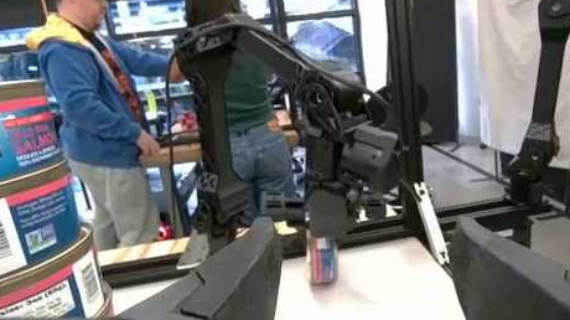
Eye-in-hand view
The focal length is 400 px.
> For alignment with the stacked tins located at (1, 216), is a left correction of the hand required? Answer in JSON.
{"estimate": true}
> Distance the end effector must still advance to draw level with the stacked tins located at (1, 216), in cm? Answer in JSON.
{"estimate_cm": 5.8}
